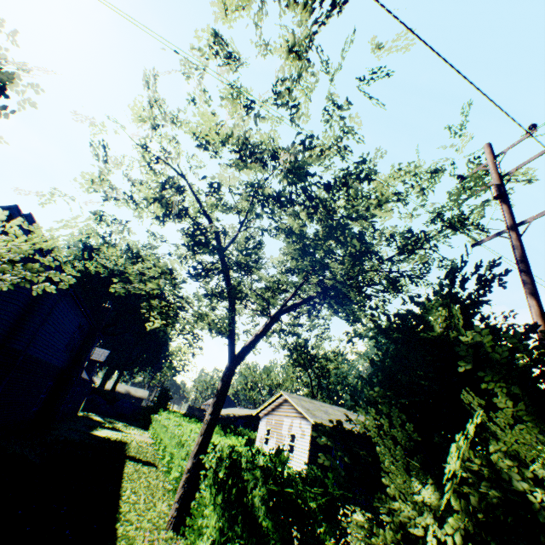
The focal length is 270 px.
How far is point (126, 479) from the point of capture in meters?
11.4

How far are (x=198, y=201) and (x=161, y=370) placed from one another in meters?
77.1

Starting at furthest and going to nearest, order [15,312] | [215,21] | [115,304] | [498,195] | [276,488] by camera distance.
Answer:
[115,304]
[15,312]
[498,195]
[215,21]
[276,488]

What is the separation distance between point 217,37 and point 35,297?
13.0 meters

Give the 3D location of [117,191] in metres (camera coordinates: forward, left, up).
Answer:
(8.38, 4.75, 2.50)

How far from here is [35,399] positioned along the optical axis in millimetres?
15797

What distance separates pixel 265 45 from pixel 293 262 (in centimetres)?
740

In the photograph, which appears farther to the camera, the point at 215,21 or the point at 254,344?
the point at 254,344

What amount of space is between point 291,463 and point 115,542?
56.1 feet

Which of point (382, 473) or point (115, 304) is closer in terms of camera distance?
point (382, 473)

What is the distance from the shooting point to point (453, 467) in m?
2.33

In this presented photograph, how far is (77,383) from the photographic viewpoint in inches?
928

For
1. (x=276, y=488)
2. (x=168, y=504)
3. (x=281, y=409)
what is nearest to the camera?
(x=276, y=488)

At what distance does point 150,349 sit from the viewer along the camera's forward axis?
6781cm

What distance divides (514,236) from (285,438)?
23034 mm

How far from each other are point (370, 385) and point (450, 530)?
69.5 inches

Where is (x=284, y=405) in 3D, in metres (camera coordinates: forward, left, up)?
(25.42, -1.15, -12.43)

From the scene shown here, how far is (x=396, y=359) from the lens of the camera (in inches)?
152

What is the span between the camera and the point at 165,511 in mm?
9289

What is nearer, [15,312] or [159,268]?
[159,268]

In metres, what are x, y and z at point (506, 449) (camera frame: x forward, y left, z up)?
(2.44, -2.09, -1.58)

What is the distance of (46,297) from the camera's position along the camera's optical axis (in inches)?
493

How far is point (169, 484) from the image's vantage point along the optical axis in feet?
37.5
